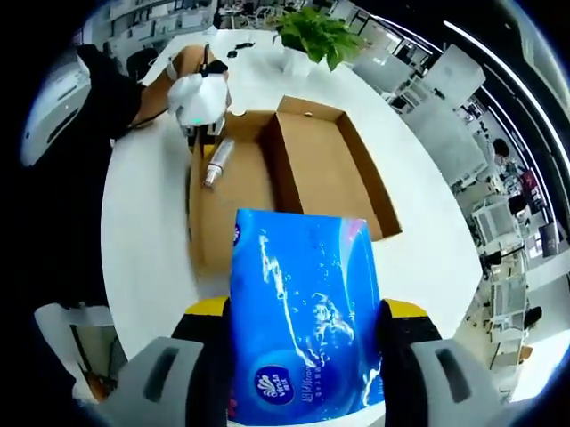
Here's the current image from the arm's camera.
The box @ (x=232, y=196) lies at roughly 13.3 inches from the camera.
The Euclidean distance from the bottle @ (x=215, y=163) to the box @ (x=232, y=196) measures 2.8 inches.
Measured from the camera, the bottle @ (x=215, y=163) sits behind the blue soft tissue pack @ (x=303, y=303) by 9.4 inches.
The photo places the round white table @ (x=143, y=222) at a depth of 10.2 inches.
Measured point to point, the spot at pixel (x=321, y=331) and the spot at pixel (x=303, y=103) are 15.6 inches apart.
